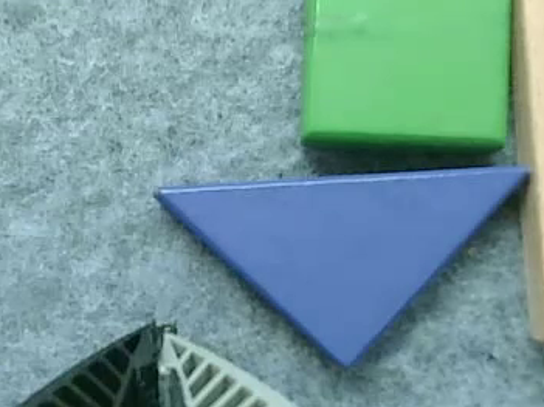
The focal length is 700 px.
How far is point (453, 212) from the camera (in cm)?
11.5
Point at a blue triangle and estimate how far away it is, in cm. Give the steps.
Position in the image: (338, 249)
Edge pixels: (341, 176), (353, 363)
Size in pixels = √((353 - 341)² + (363 - 176)²) = 187 px
True size ≈ 3.1 cm
Distance from the camera = focal length · true size / size in pixels = 700 · 3.1 / 187 = 11.6 cm
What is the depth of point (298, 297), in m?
0.117
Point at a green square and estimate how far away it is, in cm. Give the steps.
Position in the image: (406, 25)
Edge pixels: (306, 44), (508, 51)
Size in pixels = √((508 - 306)² + (51 - 44)²) = 202 px
True size ≈ 3.3 cm
Distance from the camera = focal length · true size / size in pixels = 700 · 3.3 / 202 = 11.4 cm
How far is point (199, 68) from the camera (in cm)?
13.0
